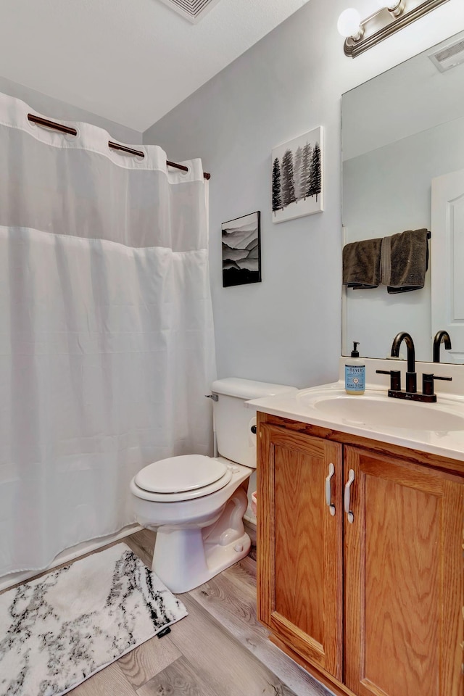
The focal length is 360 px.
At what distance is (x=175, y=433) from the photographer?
2027 millimetres

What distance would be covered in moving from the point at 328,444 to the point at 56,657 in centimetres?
114

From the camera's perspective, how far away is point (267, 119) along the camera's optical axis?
171cm

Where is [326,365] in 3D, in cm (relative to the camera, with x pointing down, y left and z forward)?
(8, -41, 154)

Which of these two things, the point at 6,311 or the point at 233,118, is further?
the point at 233,118

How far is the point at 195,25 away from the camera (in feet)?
5.26

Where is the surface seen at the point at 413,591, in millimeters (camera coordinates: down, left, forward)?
(543, -405, 799)

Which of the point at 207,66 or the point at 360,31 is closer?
the point at 360,31

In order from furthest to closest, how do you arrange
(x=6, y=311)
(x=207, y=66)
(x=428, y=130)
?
(x=207, y=66)
(x=6, y=311)
(x=428, y=130)

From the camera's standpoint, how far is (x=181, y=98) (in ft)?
6.97

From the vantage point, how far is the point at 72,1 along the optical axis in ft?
4.89

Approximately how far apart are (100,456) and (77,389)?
1.17ft

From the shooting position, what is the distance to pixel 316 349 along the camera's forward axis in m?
1.58

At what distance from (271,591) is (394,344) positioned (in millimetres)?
899

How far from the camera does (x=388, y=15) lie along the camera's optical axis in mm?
1258

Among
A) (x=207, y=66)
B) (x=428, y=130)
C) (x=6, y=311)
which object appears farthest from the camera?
(x=207, y=66)

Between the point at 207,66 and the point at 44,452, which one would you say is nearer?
the point at 44,452

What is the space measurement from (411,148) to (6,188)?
1577 mm

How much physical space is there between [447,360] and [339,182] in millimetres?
809

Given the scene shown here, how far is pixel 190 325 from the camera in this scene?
204cm

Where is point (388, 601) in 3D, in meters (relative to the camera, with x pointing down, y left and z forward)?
(0.60, -0.37, 0.84)

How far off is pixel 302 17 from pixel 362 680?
234 cm

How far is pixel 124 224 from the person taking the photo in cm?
180
